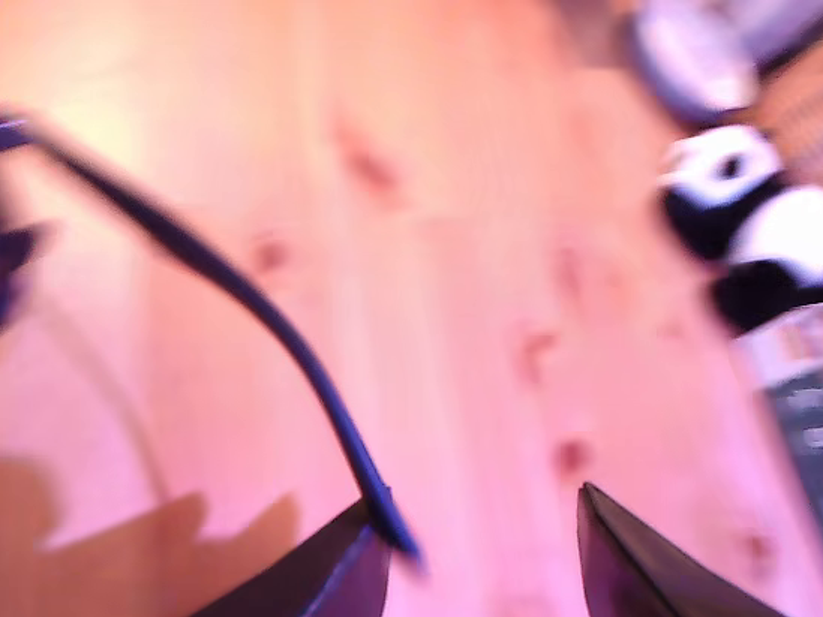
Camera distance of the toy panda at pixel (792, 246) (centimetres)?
48cm
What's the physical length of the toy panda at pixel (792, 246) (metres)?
0.15m
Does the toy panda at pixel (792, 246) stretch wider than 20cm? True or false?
false
